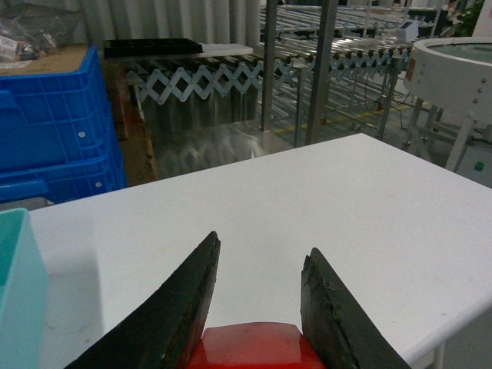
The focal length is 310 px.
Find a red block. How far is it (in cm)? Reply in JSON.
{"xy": [250, 346], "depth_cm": 6.9}
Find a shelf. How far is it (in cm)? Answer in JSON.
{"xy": [322, 69], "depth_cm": 107.9}
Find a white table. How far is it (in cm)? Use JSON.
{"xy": [307, 199], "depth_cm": 58.3}
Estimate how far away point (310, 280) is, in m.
0.08
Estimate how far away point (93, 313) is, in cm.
36.3
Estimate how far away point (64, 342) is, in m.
0.33
